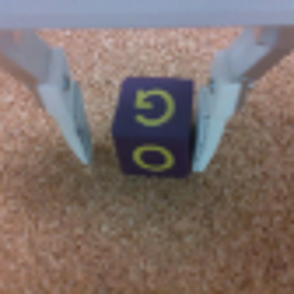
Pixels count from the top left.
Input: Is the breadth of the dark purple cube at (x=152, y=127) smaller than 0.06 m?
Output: yep
